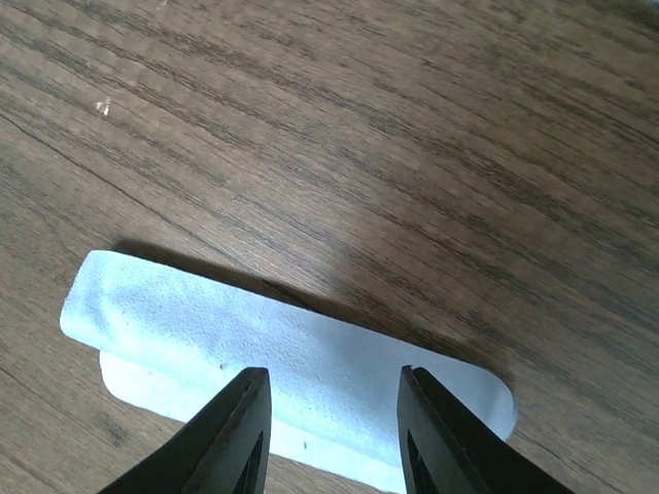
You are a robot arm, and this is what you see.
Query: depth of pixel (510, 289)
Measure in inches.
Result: 4.4 inches.
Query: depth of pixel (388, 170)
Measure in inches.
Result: 4.4 inches.
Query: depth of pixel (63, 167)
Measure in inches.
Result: 5.4 inches.
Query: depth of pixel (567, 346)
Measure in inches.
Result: 4.3 inches.
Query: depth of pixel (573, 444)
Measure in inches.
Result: 4.5 inches.
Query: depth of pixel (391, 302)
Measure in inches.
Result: 4.7 inches.
